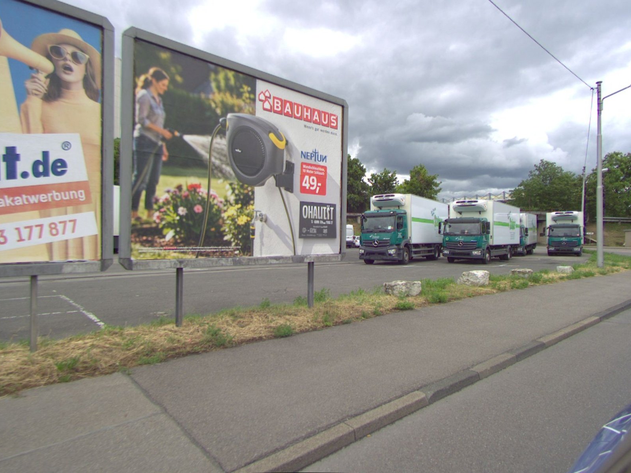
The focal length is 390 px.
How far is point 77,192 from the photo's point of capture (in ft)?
13.8

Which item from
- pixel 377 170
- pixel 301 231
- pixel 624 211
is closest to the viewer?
pixel 301 231

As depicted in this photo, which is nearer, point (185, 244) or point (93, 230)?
point (93, 230)

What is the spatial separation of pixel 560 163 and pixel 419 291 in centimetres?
8824

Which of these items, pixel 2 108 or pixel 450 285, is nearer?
pixel 2 108

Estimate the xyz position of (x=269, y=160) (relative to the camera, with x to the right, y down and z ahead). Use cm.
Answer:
(-71, -110, 588)

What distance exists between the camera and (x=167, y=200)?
4.84 m

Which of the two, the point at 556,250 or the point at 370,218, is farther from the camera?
the point at 556,250

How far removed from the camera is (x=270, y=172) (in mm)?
5896

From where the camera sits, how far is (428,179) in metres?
61.8

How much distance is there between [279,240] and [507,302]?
518 centimetres

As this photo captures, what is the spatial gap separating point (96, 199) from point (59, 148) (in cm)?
62

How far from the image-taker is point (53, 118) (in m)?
4.01

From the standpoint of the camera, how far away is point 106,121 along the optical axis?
4319mm

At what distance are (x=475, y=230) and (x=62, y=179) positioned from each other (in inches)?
861

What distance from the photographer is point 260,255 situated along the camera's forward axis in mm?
5781

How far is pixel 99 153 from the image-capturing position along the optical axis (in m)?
4.33

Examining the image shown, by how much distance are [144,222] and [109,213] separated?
1.43 feet

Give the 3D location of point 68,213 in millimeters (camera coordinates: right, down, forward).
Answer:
(-2672, -236, 4137)

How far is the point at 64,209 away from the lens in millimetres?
4118

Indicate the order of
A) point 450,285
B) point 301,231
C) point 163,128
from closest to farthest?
point 163,128 < point 301,231 < point 450,285

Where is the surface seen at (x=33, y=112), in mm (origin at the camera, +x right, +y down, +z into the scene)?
(-2888, -1218, 3887)

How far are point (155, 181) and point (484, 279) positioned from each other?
29.4 feet
